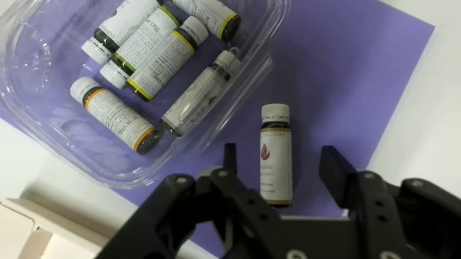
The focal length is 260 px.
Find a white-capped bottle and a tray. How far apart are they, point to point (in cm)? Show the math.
White-capped bottle: pixel (277, 166), depth ≈ 19.7 cm
Tray: pixel (54, 230), depth ≈ 19.7 cm
Offset across the image ≈ 17.2 cm
Depth offset = 19.7 − 19.7 = 0.0 cm
Distance = √(offset across the image² + depth offset²) = √(17.2² + 0.0²) = 17.2 cm
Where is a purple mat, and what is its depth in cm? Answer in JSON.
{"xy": [345, 58], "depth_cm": 23.0}
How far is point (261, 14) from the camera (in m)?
0.229
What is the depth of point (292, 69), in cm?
23.0
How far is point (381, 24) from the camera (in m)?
0.233
